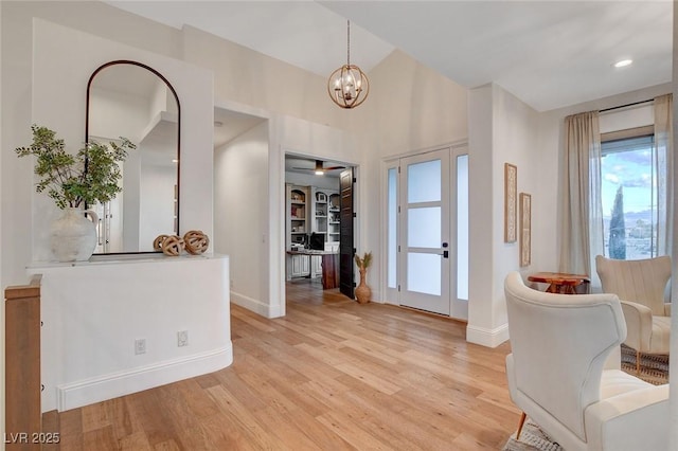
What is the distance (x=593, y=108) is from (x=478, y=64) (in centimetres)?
203

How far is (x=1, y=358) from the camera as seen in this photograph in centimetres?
232

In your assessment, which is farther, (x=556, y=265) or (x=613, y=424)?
(x=556, y=265)

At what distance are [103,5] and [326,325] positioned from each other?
456 cm

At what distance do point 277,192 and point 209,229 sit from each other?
1483mm

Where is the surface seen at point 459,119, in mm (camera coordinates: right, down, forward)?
(1644, -1455, 4418)

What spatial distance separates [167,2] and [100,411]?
13.7 ft

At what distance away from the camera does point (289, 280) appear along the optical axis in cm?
799

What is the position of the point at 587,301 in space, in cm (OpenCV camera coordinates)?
(98, 30, 128)

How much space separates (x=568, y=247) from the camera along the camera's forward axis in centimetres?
409

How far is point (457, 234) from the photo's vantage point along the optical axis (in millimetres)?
4434

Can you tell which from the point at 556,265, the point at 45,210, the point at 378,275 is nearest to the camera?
the point at 45,210

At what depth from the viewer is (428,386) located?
2549mm

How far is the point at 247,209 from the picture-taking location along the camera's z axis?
506 cm

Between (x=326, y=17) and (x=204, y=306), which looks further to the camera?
(x=326, y=17)

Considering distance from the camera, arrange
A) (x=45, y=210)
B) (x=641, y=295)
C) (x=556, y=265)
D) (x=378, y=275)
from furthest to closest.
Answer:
1. (x=378, y=275)
2. (x=556, y=265)
3. (x=641, y=295)
4. (x=45, y=210)

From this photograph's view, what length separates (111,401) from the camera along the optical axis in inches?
91.6

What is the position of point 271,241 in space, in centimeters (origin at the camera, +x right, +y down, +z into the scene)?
(-94, 23, 453)

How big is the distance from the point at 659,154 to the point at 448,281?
8.76ft

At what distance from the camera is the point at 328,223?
909 cm

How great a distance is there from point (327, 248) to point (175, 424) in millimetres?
6120

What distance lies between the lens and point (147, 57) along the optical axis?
298cm

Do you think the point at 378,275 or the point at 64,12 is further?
the point at 378,275
